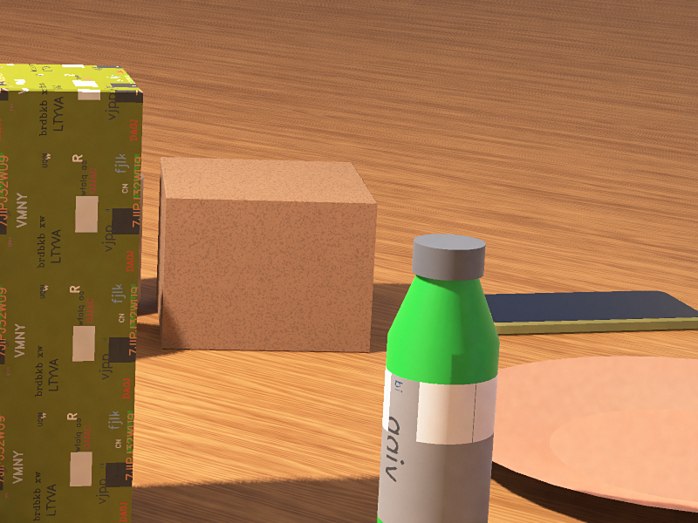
So how far away from us is the phone in this picture in m?
1.286 m
teleop here, will the box at (264, 255) fit between the pads at 0.055 m open? Answer yes or no.
No
Checking: how far is the bottle from my camera right now in m?
0.858 m
